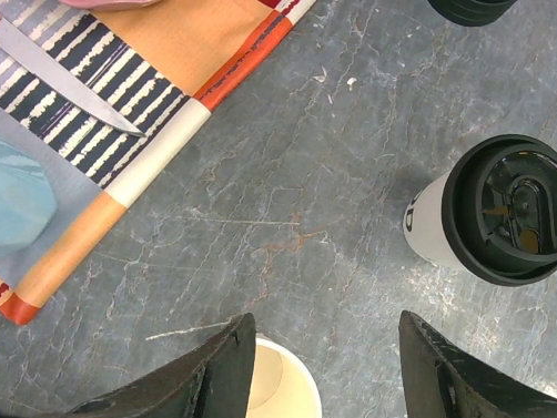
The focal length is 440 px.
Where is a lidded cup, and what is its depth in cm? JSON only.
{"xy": [503, 211], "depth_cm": 24.0}
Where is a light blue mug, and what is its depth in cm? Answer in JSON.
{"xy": [3, 189], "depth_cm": 22.3}
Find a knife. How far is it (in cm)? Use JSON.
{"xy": [59, 78], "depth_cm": 30.6}
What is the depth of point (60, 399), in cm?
31.4
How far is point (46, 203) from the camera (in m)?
0.276
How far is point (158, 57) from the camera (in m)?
0.319
